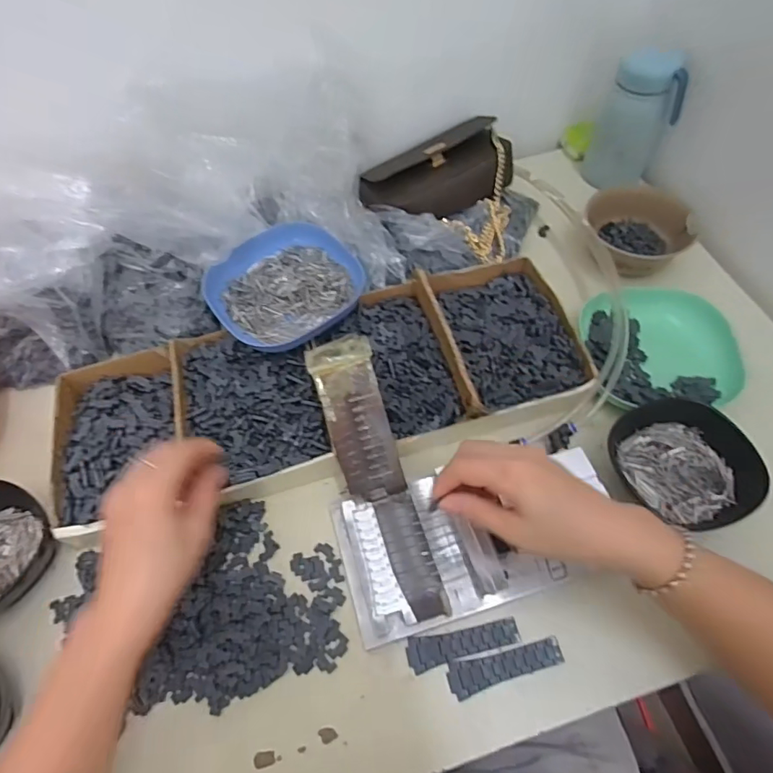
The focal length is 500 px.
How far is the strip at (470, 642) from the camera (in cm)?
38.1
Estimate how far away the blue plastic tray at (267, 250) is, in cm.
50.6
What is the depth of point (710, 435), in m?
0.40
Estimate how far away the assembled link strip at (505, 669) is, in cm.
37.0
